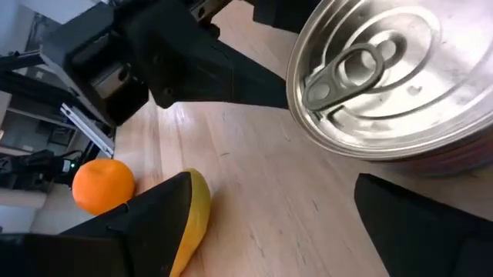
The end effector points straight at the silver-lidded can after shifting 4.5 centimeters right and 3.4 centimeters up.
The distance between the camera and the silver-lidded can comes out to 8.0 centimeters.
